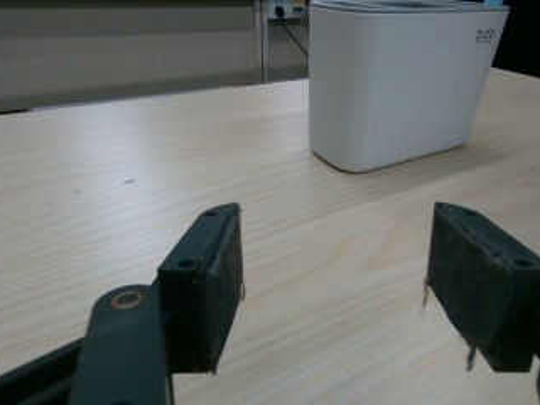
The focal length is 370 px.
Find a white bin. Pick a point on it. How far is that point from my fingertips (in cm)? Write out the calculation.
Where the fingertips would meet: at (338, 226), depth ~ 11.4 cm
White bin: at (400, 80), depth ~ 24.8 cm
Ahead = object depth - fingertip depth = 24.8 - 11.4 = 13.4 cm
Right of the fingertips ~ 5.4 cm
Down from the fingertips ~ -9.0 cm
Straight-line distance = sqrt(ahead**2 + right**2 + down**2) = sqrt(13.4**2 + 5.4**2 + (-9.0)**2) = 17.0 cm
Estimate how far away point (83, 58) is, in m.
1.24
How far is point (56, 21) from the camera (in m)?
1.15
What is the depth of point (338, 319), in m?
0.16
